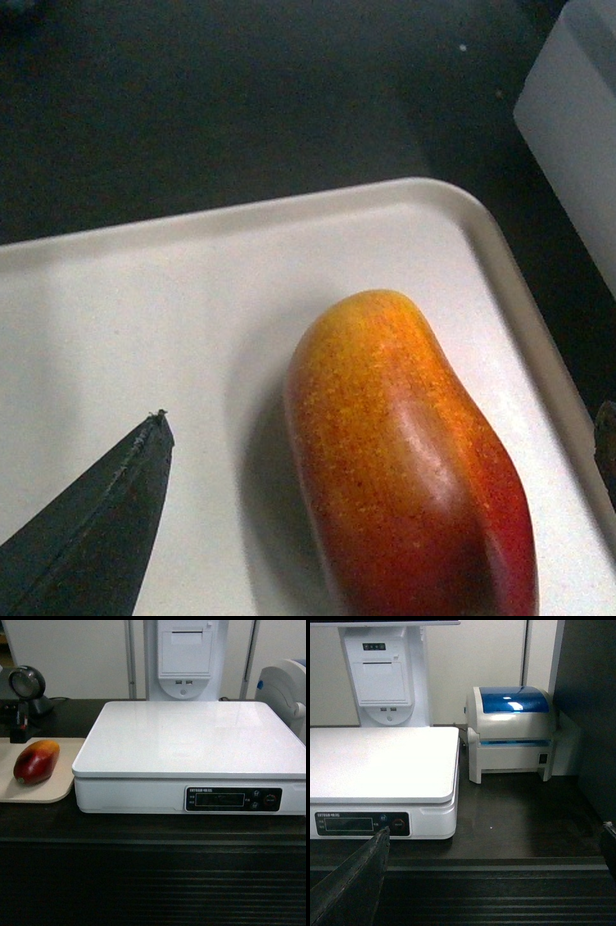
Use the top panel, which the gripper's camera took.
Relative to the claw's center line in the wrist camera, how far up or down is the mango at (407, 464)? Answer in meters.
down 0.023 m
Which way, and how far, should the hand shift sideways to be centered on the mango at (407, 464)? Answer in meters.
right 0.008 m
